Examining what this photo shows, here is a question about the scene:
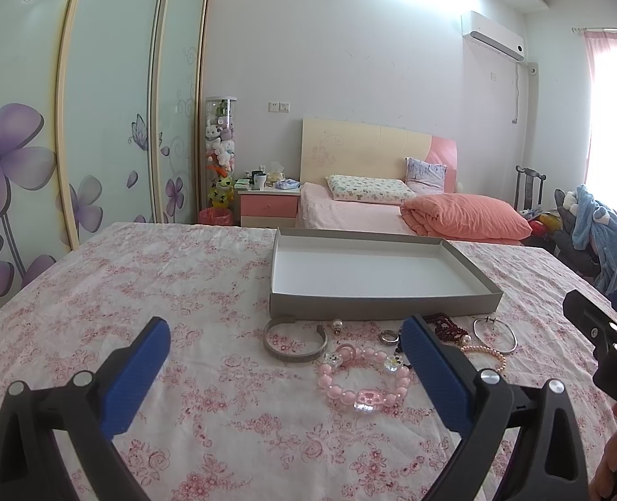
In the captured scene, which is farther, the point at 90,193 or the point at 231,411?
the point at 90,193

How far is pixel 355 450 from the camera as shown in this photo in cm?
16.9

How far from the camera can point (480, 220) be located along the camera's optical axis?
4.067 ft

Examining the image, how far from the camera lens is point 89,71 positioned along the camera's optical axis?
64.4 cm

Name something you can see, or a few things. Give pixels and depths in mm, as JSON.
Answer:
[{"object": "desk", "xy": [180, 300], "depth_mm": 317}]

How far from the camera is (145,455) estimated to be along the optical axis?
13.5 centimetres

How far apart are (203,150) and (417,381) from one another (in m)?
2.367

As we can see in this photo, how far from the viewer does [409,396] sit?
0.716 ft

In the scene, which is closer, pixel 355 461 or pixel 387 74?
pixel 355 461

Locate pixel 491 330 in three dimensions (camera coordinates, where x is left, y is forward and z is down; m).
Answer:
(-0.244, 0.303, 0.107)

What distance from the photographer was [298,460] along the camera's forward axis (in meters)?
0.159

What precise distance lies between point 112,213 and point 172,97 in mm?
944

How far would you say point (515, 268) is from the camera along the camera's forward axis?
47.9 centimetres

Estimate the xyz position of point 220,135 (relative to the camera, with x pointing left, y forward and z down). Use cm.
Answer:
(66.8, 194.2, -89.1)

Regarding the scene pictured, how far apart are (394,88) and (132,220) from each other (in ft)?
7.457

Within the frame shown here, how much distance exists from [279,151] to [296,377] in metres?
2.222

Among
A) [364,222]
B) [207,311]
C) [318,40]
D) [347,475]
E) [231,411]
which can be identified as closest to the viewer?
[347,475]

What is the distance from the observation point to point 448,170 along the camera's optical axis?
90.75 inches
